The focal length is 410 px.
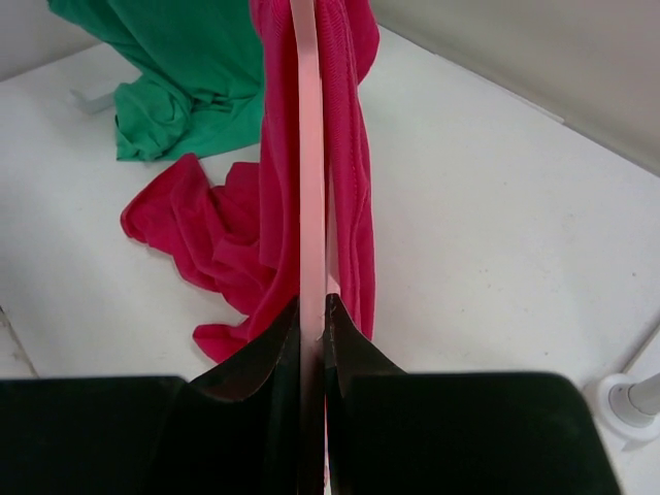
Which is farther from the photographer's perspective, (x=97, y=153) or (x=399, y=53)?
(x=399, y=53)

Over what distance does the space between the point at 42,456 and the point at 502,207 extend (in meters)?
0.524

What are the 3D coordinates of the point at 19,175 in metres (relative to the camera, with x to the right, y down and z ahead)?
(-0.405, -0.097, 0.521)

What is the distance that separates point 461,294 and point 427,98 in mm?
330

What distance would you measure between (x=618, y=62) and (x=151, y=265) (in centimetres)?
63.2

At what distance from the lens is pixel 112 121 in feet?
1.895

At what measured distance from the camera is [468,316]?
41.7 cm

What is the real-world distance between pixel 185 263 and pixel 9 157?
333 mm

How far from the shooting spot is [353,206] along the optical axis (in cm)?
14.5

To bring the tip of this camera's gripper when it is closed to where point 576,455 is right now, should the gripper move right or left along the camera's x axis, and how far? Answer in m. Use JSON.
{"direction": "right", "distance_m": 0.024}

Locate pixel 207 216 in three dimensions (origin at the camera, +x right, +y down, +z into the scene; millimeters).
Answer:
(-129, -36, 423)

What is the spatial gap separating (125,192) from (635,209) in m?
0.633

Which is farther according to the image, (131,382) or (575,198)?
(575,198)

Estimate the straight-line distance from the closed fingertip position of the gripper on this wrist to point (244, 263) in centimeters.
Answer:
26.5

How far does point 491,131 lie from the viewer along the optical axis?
573 mm

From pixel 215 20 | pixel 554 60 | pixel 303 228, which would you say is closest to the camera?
pixel 303 228

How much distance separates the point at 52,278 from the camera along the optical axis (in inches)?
17.18

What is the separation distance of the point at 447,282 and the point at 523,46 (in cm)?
40.5

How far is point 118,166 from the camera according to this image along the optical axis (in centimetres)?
52.9

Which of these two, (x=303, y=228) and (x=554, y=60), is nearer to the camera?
(x=303, y=228)

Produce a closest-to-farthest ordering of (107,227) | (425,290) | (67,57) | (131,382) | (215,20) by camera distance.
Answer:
(131,382), (425,290), (107,227), (215,20), (67,57)

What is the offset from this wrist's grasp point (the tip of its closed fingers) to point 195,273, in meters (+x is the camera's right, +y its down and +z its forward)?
(-0.136, 0.005, 0.271)

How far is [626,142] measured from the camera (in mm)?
567

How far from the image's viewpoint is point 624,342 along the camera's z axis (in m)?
0.402

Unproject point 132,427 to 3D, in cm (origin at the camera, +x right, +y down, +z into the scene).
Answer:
(-1.6, 1.4, 3.1)

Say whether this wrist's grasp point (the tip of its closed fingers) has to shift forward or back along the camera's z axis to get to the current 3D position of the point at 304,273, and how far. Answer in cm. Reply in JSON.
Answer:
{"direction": "back", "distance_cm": 3.1}

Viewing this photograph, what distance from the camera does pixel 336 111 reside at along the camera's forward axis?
137mm
